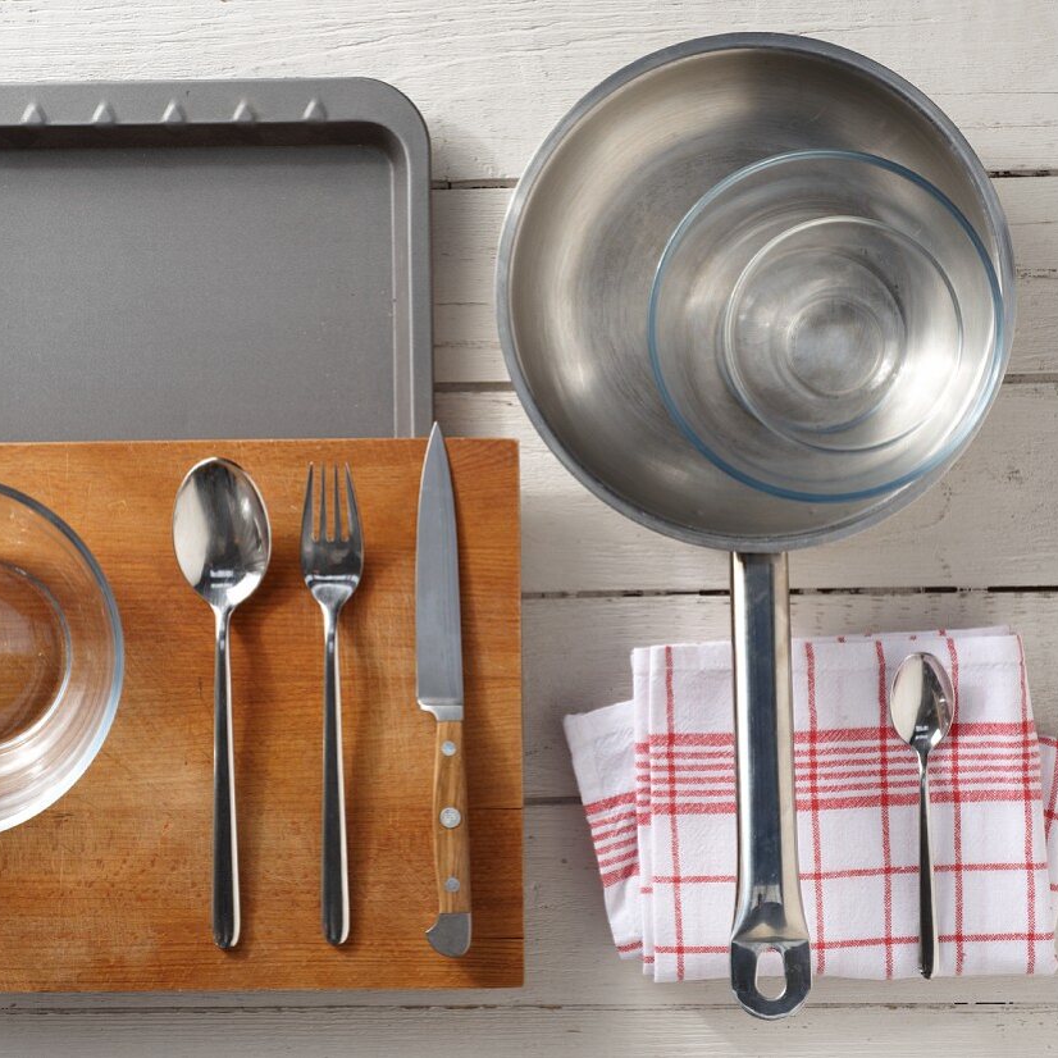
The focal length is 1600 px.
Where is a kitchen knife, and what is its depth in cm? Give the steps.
Pixel: (442, 694)
Edges: (434, 428), (455, 953)
Span in pixels = √((455 - 434)² + (953 - 428)²) = 525 px
Physical span ≈ 21.4 cm
Distance from the camera = focal length · physical span / span in pixels = 1600 · 21.4 / 525 = 65.2 cm
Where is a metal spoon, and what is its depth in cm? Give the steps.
Pixel: (223, 582)
Edges: (218, 460), (227, 945)
Span in pixels = √((227 - 218)² + (945 - 460)²) = 485 px
Physical span ≈ 19.9 cm
Distance from the camera = focal length · physical span / span in pixels = 1600 · 19.9 / 485 = 65.6 cm
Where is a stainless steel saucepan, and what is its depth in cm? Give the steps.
Pixel: (618, 393)
Edges: (694, 41), (744, 1006)
Span in pixels = √((744 - 694)² + (1006 - 41)²) = 966 px
Physical span ≈ 39.2 cm
Distance from the camera = focal length · physical span / span in pixels = 1600 · 39.2 / 966 = 64.9 cm
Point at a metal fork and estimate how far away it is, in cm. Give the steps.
Pixel: (329, 594)
Edges: (333, 468), (333, 942)
Span in pixels = 942 - 468 = 474 px
Physical span ≈ 19.4 cm
Distance from the camera = focal length · physical span / span in pixels = 1600 · 19.4 / 474 = 65.5 cm
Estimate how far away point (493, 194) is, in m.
0.709
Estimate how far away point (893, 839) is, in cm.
67.1
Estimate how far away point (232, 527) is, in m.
0.655
